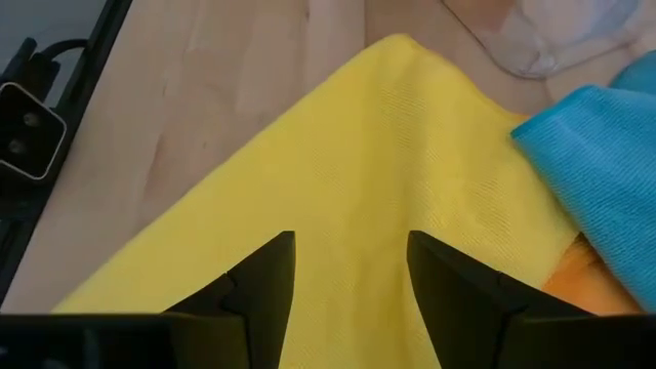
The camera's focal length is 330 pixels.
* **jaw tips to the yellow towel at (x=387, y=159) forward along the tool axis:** 10 cm.
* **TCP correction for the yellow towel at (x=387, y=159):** Right 3 cm, up 0 cm.
